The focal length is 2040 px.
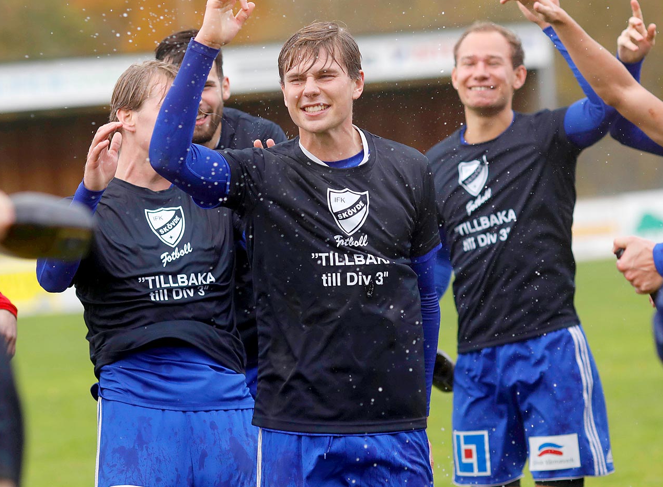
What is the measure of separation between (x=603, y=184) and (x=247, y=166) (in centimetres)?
5993

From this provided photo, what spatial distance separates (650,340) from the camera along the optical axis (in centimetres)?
2856

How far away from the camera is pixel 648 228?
44250 mm

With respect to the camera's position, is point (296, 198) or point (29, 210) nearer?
point (29, 210)

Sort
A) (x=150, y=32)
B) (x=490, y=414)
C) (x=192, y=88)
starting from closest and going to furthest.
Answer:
(x=192, y=88) → (x=490, y=414) → (x=150, y=32)

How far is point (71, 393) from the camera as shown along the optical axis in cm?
2628

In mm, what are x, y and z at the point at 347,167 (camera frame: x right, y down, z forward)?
(60, -287, 7717)

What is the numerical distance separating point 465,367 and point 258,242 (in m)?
2.91

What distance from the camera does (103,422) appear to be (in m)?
8.06

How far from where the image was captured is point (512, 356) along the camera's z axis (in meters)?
10.0

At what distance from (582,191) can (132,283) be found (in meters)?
50.7

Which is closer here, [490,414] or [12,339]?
[12,339]

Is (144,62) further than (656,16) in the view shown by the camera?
No

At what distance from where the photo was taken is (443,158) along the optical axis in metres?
10.8

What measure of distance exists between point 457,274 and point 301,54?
9.94ft

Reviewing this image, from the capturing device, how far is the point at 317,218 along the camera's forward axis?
756 cm

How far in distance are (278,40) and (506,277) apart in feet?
141

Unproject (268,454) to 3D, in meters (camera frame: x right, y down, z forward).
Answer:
(-0.23, 0.77, 7.44)

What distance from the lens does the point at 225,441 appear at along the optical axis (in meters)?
8.01

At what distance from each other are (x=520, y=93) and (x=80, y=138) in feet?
83.3

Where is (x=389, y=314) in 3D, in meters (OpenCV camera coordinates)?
(0.21, 0.26, 7.53)

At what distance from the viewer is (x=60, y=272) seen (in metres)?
7.97

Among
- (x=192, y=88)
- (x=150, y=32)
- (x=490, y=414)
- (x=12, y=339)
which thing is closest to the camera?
(x=192, y=88)
